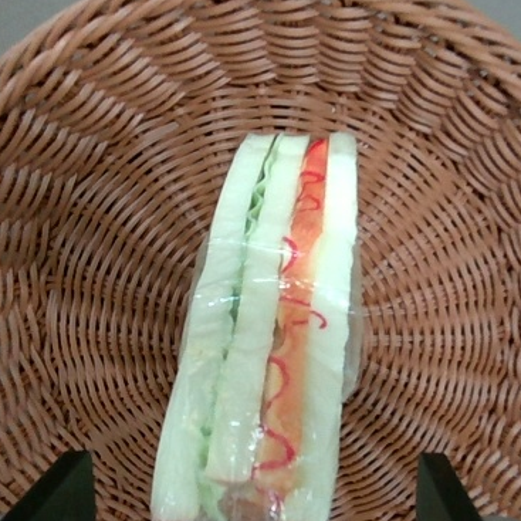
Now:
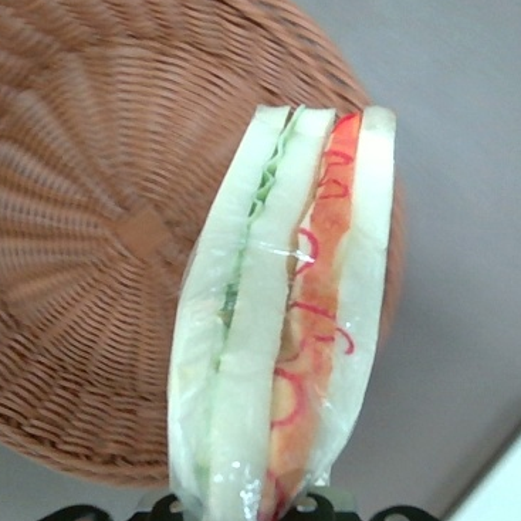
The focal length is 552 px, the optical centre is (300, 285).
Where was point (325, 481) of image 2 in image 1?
moved
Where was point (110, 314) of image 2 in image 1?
hidden
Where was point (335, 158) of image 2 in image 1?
moved
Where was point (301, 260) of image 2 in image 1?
moved
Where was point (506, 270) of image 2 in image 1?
out of view
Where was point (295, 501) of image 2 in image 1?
on the gripper
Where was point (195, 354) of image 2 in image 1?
moved
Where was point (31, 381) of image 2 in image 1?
hidden
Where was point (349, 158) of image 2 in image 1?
moved
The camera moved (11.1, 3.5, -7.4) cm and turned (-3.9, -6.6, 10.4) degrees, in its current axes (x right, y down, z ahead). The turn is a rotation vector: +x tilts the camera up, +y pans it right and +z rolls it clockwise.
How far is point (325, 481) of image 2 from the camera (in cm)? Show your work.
Match in image 1: it moved, so can't triangulate
Depth by eye ~ 12.7 cm
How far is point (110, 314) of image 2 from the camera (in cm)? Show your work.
Match in image 1: hidden, so can't triangulate
Depth by eye ~ 34.6 cm
